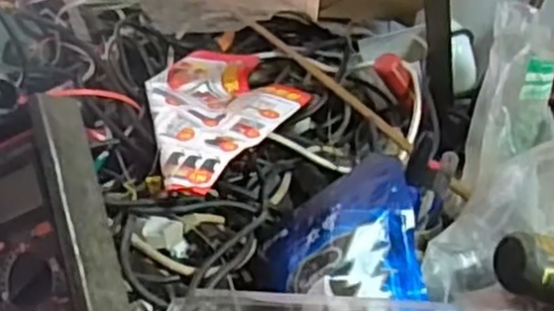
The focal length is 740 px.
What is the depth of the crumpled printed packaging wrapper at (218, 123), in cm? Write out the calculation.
Edge pixels: (166, 190), (285, 85)
Real size ≈ 17.4 cm
Size in the image = sqrt((285 - 166)^2 + (190 - 85)^2) = 159 px
Distance = focal length * real size / size in the image = 740 * 17.4 / 159 = 81.0 cm
